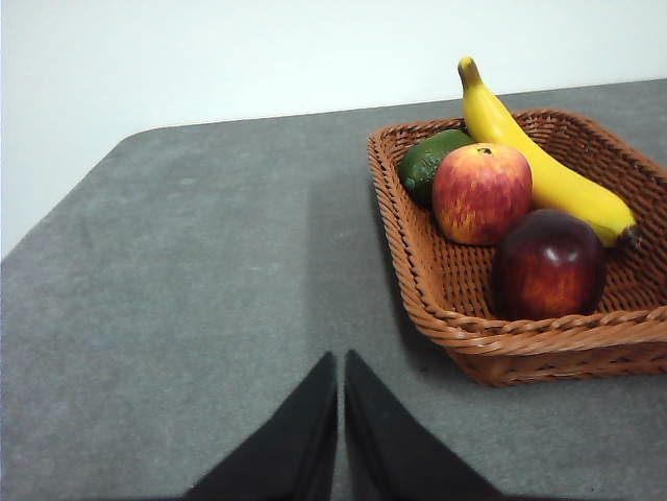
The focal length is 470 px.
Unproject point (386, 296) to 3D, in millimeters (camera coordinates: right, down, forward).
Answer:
(31, 32, 330)

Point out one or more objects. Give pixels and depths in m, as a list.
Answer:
- brown wicker basket (500, 338): 0.207 m
- green fruit (427, 162): 0.382 m
- dark plum (548, 263): 0.251 m
- yellow banana (542, 166): 0.365 m
- red-yellow apple (480, 193): 0.320 m

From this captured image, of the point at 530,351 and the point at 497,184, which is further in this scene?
the point at 497,184

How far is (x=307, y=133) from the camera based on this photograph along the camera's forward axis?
2.089 ft

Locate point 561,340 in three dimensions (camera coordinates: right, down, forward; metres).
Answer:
(0.095, 0.039, 0.205)

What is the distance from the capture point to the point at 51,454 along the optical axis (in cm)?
24.4

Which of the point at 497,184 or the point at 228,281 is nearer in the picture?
the point at 497,184

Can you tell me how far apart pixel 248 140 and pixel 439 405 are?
47.7cm

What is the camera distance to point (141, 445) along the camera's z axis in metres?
0.245

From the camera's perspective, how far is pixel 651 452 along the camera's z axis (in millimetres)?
221

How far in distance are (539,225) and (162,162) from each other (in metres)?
0.471

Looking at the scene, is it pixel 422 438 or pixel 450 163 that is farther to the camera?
pixel 450 163

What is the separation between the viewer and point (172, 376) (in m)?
0.283

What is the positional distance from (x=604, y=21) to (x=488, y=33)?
6.35 inches

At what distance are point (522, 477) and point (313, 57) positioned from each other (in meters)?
0.584

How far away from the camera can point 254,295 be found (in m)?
0.342

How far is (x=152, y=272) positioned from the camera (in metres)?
0.377

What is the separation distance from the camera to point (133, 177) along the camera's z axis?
1.806 feet
